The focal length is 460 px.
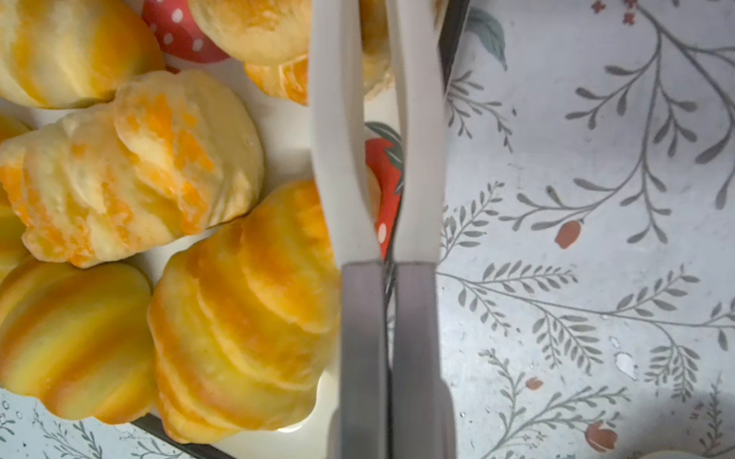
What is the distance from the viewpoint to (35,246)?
0.205m

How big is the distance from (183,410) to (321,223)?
0.095 m

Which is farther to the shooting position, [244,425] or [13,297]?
[13,297]

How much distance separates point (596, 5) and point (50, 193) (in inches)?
8.40

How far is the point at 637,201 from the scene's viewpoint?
0.528ft

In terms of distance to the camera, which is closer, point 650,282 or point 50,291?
point 650,282

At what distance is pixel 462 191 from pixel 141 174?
0.124 metres

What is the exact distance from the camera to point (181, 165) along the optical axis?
0.543 ft

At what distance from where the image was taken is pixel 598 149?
0.532 ft

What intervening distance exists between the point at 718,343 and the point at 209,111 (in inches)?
8.00

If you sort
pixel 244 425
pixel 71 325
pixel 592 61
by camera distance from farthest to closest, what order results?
pixel 71 325
pixel 244 425
pixel 592 61

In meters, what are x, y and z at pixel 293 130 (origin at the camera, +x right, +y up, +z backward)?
(-0.031, 0.040, -0.200)

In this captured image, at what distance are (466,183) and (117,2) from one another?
0.163m

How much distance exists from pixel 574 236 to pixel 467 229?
0.041 metres

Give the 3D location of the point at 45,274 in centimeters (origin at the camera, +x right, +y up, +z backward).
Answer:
(-14.3, -1.9, -21.4)

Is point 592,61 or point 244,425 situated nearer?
point 592,61

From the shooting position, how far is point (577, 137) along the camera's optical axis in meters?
0.164

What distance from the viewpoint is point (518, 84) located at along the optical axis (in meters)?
0.167

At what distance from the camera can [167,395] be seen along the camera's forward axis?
0.637 feet

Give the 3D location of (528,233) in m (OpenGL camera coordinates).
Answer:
(0.064, -0.002, -0.176)

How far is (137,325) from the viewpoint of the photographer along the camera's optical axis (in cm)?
22.0

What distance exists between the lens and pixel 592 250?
16.9 cm

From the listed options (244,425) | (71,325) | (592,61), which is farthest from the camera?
(71,325)
